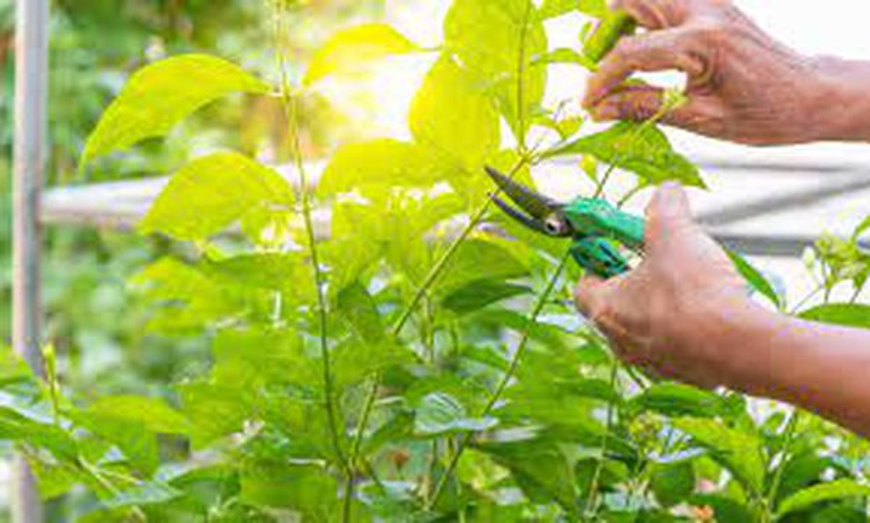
true distance the yellow-green leaf at (166, 100) to the cut stem at (505, 376) ... 0.26 meters
the pruning shears at (576, 225) ↔ the thin stem at (417, 300) distance ... 0.14 meters
measured depth of the pruning shears ... 1.40 meters
lens-to-thin stem at (417, 300) distance ... 1.51 meters
